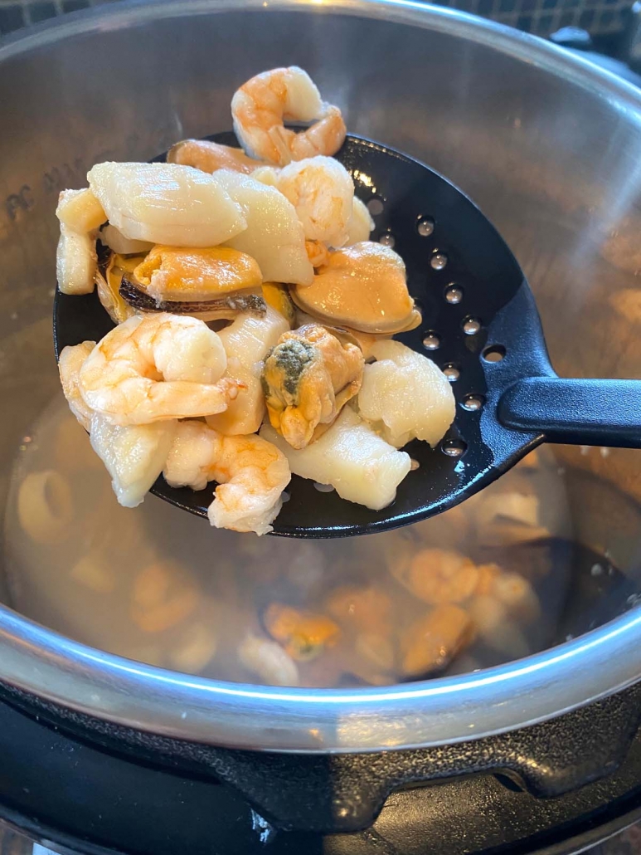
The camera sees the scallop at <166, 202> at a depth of 8.8 in.
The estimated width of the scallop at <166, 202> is 0.7 in.
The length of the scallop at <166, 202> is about 1.5 in.
